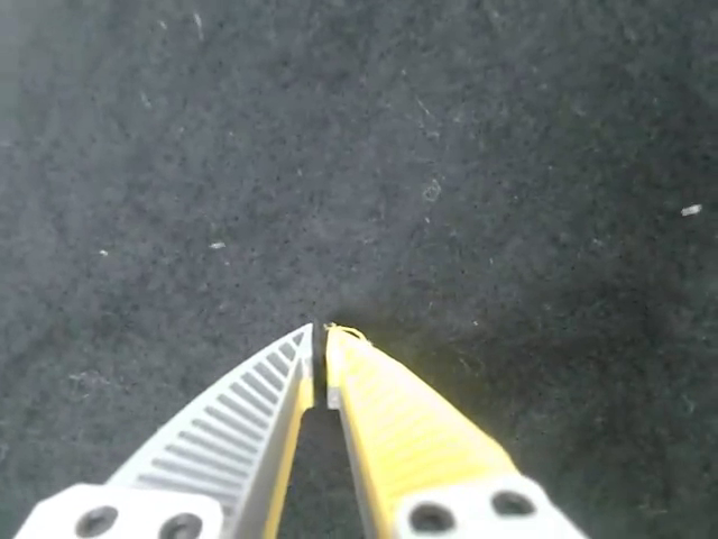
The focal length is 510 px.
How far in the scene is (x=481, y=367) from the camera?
0.133 m

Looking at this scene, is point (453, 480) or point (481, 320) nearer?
point (453, 480)

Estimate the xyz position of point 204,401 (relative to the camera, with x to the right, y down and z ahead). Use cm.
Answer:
(-2.8, 2.7, 10.0)

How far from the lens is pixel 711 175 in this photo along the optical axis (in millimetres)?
129

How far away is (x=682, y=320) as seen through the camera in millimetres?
133

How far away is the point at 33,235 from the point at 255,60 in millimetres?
69

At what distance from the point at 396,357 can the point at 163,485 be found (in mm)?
66

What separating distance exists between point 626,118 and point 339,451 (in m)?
0.111

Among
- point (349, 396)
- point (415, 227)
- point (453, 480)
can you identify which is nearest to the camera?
point (453, 480)

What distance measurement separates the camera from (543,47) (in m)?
0.124

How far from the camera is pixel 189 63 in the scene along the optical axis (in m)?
0.121

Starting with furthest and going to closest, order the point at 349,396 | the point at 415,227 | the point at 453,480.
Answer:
the point at 415,227 → the point at 349,396 → the point at 453,480

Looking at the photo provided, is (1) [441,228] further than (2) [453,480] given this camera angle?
Yes

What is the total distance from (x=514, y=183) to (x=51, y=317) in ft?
0.394

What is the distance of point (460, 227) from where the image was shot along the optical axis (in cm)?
12.8

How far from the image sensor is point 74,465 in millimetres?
134

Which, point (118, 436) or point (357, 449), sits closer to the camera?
point (357, 449)

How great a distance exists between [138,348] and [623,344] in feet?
0.409

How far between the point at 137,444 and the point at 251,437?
0.059 m

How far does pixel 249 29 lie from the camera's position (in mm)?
120

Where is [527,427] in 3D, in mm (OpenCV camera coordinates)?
(48, 43, 136)

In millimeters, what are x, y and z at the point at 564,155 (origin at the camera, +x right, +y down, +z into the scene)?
(54, -27, 127)

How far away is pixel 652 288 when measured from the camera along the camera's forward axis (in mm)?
132
